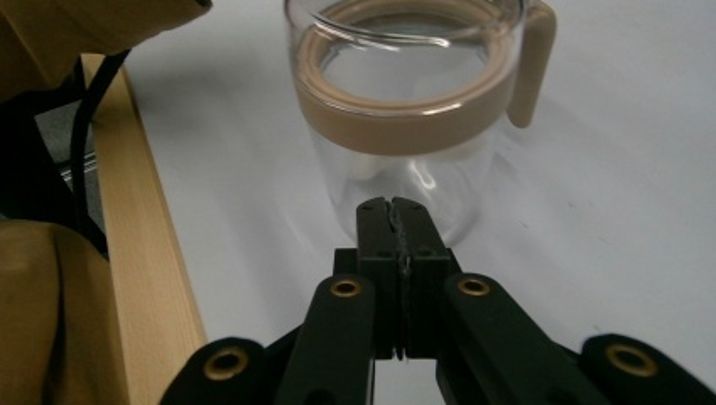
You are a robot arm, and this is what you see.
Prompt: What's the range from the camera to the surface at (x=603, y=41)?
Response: 0.260 m

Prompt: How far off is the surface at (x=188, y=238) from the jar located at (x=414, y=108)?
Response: 0.154 m

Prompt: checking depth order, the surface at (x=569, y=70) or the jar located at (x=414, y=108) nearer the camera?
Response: the jar located at (x=414, y=108)

